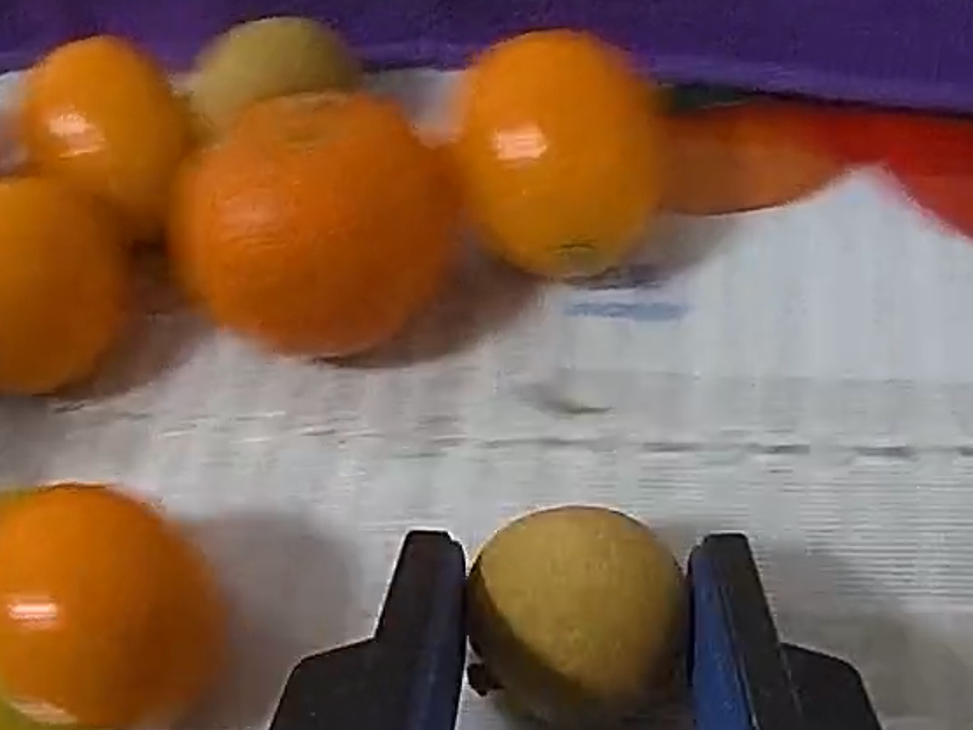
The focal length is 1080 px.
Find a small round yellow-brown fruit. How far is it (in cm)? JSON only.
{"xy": [574, 625], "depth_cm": 10.6}
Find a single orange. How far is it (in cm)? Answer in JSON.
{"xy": [88, 596], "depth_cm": 11.4}
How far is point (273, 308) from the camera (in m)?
0.143
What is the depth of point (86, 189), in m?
0.161
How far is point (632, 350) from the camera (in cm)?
15.4
